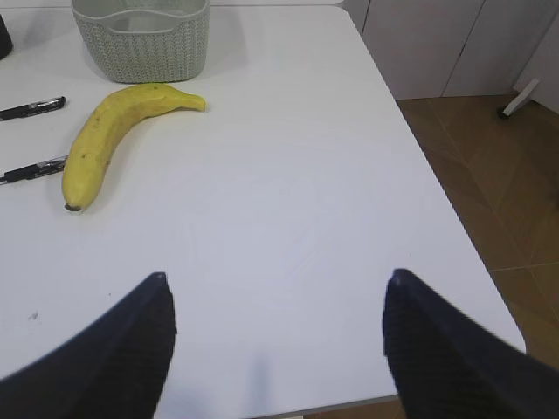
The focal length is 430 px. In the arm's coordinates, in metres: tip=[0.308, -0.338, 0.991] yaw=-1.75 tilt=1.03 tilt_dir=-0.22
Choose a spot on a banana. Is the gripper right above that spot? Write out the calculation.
Banana: at (109, 134)
Where the gripper would land: (247, 407)
Offset right in the image ≈ -0.145 m
Offset up in the image ≈ 0.247 m
Image right, in the arm's axes = (cos(yaw), sin(yaw)) = (cos(-1.75), sin(-1.75)) = (-0.178, -0.984)
Image up, in the arm's axes = (-sin(yaw), cos(yaw)) = (0.984, -0.178)
Move = offset right * image right + offset up * image up = -0.145 * (-0.178, -0.984) + 0.247 * (0.984, -0.178) = (0.269, 0.099) m
Goal = tip + move = (0.308, -0.338) + (0.269, 0.099) = (0.577, -0.239) m
Length of the move = sqrt(0.269^2 + 0.099^2) = 0.287 m
Lined up (within 0.02 m)? 0.287 >= 0.02, so no
